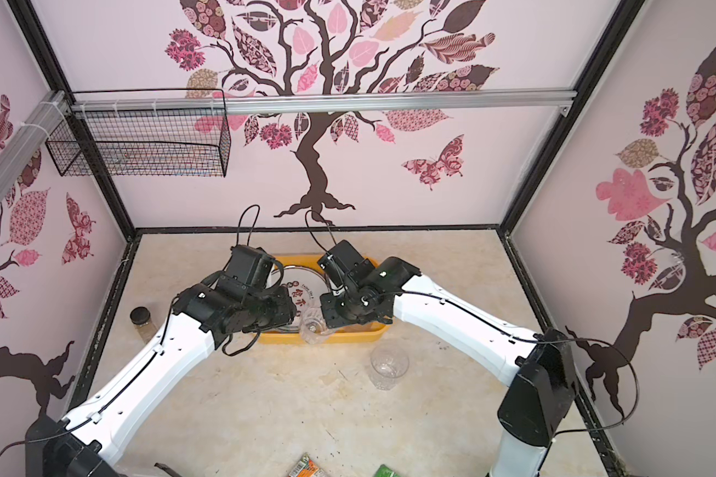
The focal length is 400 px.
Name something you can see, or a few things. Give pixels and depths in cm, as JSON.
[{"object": "clear cup near bowls", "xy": [387, 365], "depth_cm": 94.4}, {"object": "black wire basket", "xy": [185, 133], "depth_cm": 96.3}]
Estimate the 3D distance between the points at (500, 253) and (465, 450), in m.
0.607
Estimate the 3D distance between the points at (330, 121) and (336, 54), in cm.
16.7
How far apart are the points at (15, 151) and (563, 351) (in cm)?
95.6
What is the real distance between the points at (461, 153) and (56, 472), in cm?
110.4
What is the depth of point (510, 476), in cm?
61.8
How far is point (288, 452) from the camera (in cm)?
83.3
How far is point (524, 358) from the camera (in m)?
0.470
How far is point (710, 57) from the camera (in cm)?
65.4
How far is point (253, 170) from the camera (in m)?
1.127
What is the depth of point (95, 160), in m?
1.040
